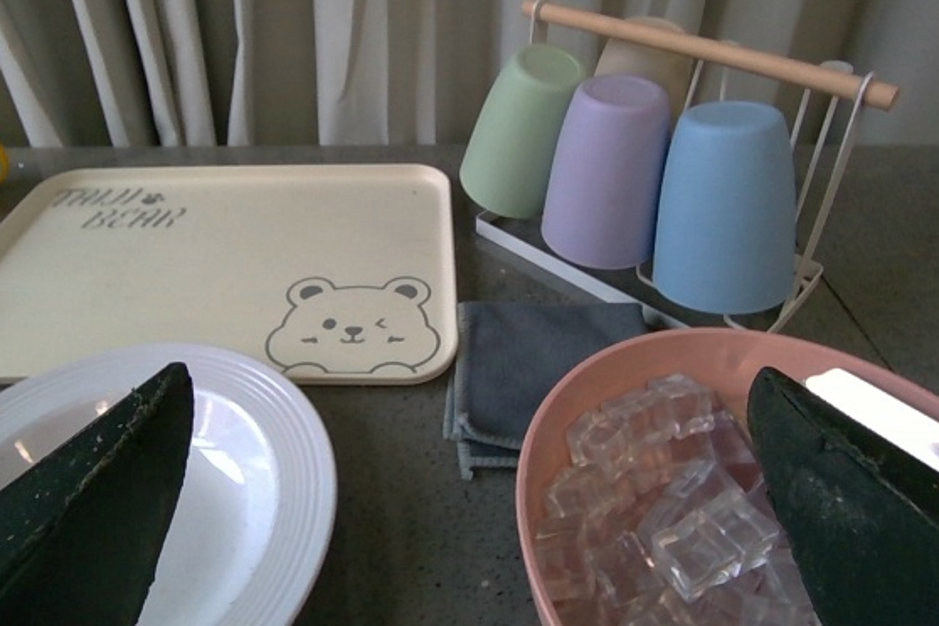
Query: how much to move the arm left or right and up or down so it lines up with the plate at pixel (256, 498)
Result: 89 mm left, 214 mm down
Query: please estimate depth for the plate at pixel (256, 498)
Result: approx. 337 mm
